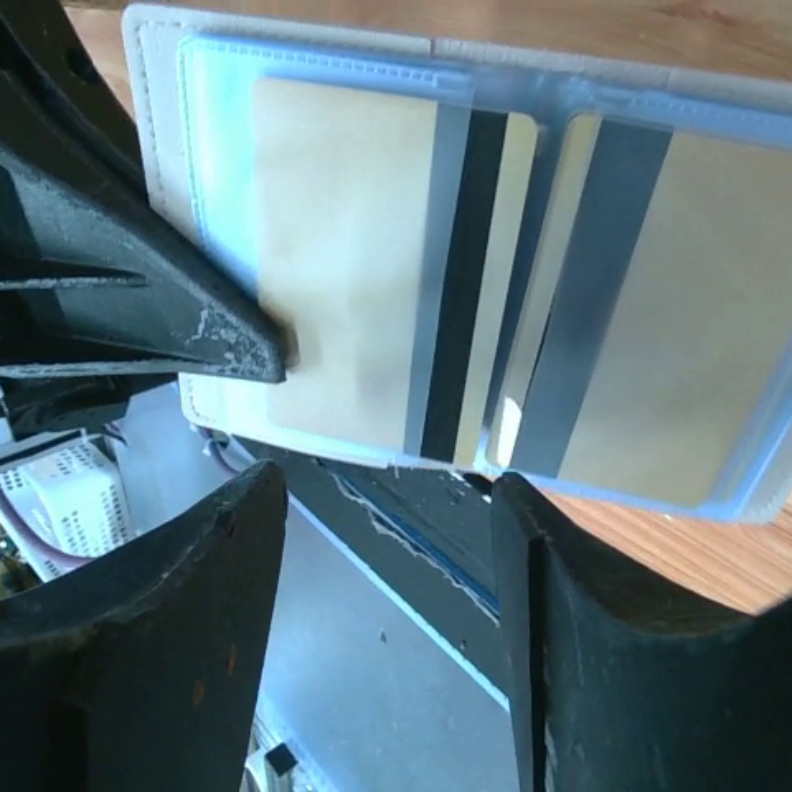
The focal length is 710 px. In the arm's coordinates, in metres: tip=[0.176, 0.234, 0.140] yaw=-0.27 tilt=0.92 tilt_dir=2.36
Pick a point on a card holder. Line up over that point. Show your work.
Card holder: at (348, 248)
Going straight down, the gripper lands at: (477, 433)
Offset right in the picture ~ -0.018 m
Offset up in the picture ~ 0.044 m
Picture right, in the arm's axes = (cos(yaw), sin(yaw)) = (cos(-0.27), sin(-0.27)) = (0.964, -0.267)
Picture up, in the arm's axes = (-sin(yaw), cos(yaw)) = (0.267, 0.964)
Move = offset right * picture right + offset up * picture up = -0.018 * (0.964, -0.267) + 0.044 * (0.267, 0.964) = (-0.006, 0.047) m
Goal = tip + move = (0.176, 0.234) + (-0.006, 0.047) = (0.170, 0.281) m
Distance to move = sqrt((-0.006)**2 + 0.047**2) = 0.047 m
Lined up already (within 0.02 m)? 0.047 >= 0.02, so no
